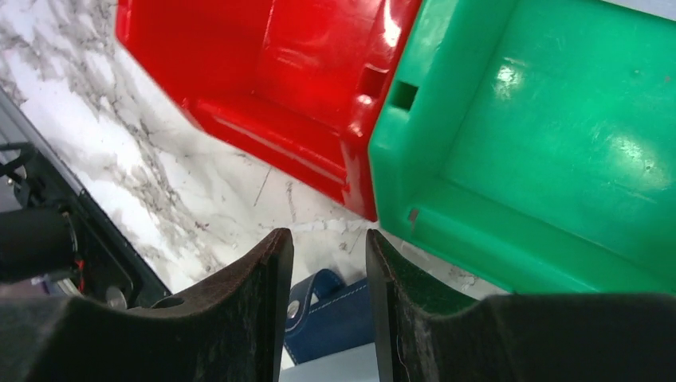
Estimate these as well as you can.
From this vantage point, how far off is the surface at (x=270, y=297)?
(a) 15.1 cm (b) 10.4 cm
b
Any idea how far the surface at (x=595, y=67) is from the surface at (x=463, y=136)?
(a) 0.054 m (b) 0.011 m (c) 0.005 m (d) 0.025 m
a
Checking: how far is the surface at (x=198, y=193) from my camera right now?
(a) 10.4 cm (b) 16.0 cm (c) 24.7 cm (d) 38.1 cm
c
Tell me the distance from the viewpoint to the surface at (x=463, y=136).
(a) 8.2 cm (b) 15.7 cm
b
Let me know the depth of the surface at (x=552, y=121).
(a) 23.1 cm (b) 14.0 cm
b
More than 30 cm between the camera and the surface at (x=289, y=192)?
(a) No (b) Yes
a
